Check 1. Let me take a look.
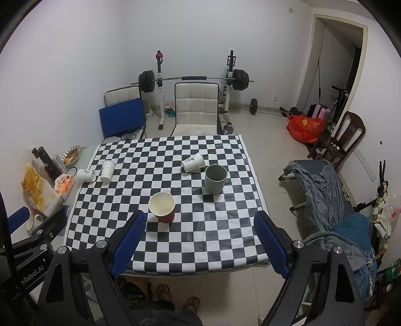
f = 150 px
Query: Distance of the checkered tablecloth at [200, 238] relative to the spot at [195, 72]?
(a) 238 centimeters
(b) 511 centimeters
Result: a
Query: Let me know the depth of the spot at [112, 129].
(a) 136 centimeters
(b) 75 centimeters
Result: a
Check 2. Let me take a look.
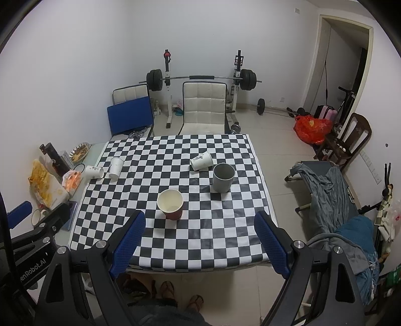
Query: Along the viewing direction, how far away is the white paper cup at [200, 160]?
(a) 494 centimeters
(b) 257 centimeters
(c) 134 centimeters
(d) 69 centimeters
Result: d
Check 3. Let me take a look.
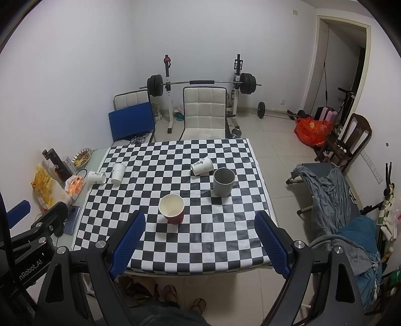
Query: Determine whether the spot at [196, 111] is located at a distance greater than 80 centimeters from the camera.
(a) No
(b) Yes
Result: b
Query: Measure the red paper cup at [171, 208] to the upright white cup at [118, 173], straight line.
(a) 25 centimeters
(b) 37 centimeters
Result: b
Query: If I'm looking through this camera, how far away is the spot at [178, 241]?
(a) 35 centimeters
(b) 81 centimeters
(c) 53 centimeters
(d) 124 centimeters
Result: c
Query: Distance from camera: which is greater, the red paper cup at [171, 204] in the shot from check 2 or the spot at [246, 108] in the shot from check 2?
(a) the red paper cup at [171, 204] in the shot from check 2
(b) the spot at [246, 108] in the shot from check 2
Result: b
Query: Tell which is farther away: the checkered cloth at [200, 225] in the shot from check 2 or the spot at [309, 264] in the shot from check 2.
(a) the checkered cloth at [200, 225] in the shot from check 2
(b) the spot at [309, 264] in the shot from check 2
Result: a
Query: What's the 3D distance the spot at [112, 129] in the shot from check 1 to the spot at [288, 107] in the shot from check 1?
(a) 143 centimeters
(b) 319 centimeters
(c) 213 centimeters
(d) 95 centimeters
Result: b
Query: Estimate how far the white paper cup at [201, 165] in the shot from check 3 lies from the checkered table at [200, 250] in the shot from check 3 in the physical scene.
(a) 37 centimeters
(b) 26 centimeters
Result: a
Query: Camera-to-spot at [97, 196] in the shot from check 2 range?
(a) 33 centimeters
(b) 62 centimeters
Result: b
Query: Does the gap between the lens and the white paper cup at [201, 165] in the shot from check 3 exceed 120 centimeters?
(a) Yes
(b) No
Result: b
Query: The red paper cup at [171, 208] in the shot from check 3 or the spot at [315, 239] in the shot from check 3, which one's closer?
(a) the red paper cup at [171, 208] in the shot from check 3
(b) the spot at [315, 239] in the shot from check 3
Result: a
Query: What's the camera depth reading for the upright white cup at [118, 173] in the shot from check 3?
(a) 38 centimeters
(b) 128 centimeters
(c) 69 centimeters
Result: c
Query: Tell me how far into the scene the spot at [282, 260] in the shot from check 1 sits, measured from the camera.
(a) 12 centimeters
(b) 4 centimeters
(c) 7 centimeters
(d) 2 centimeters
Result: c
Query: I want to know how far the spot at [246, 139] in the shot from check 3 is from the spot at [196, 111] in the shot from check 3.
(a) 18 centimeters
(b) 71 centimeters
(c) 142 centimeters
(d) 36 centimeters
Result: b
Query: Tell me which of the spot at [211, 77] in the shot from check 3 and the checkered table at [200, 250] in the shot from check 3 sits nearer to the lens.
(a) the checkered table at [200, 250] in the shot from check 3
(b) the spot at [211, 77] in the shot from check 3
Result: a
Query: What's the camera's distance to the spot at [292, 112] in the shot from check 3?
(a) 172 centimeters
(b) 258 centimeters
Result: b
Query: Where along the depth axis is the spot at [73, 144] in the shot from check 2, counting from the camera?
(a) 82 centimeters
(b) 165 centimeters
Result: a
